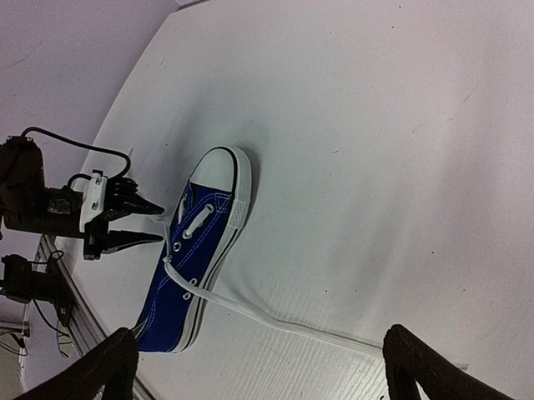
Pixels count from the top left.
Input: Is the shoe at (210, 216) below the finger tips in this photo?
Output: no
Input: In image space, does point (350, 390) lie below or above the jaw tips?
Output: below
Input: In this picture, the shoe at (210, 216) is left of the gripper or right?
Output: left
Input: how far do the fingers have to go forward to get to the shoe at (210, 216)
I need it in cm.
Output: 18.5 cm
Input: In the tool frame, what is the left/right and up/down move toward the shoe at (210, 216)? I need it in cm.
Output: left: 5.2 cm; down: 5.3 cm
